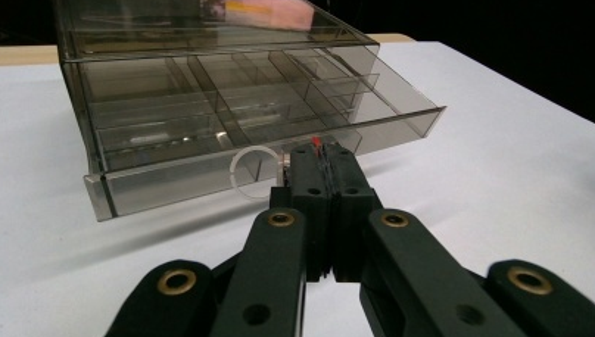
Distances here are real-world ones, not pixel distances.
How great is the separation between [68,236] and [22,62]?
0.298m

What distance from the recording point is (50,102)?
30.4 centimetres

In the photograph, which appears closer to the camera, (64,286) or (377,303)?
(377,303)

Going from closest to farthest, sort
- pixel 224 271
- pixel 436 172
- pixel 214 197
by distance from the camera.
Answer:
1. pixel 224 271
2. pixel 214 197
3. pixel 436 172

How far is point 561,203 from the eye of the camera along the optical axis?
0.331 m

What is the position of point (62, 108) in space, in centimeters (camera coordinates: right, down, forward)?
(-22.3, -5.7, 30.2)

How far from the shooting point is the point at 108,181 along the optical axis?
130 mm

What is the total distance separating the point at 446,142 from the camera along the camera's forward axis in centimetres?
37.9

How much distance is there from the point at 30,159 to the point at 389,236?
29.0 centimetres

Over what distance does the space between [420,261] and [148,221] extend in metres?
0.208

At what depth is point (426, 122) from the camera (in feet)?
0.763

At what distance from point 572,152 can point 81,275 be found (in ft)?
1.805

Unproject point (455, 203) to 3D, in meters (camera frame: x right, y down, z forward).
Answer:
(0.149, 0.033, 0.300)

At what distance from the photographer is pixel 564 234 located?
0.971 ft

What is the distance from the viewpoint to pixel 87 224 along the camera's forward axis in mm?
214

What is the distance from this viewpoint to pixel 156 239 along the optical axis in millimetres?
215

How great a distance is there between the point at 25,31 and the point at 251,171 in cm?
181.7

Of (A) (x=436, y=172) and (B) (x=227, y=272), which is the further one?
(A) (x=436, y=172)

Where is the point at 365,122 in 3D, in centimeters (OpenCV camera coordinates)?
(4.2, -2.8, 19.5)

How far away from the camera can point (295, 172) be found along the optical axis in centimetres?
9.5

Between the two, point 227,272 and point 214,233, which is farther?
point 214,233

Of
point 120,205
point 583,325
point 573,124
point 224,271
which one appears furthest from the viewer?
point 573,124

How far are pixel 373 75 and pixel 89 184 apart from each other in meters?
0.227
